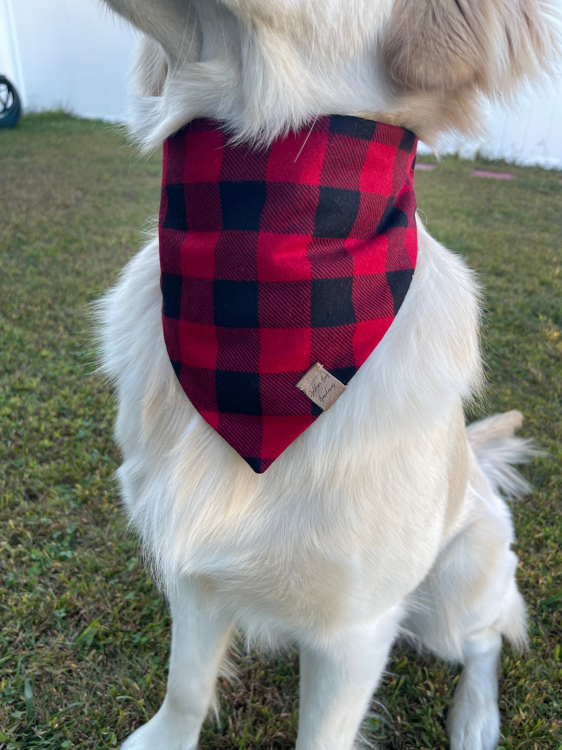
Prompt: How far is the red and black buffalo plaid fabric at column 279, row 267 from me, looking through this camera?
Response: approximately 42.2 centimeters

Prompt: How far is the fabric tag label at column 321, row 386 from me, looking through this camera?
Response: approximately 43.5 centimeters

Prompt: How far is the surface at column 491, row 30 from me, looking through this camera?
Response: approximately 39.4 centimeters

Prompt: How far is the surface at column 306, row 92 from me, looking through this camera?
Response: approximately 40.8 centimeters

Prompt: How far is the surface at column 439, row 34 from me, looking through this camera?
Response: approximately 39.3 centimeters

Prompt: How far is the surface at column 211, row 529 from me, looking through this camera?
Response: approximately 45.3 centimeters

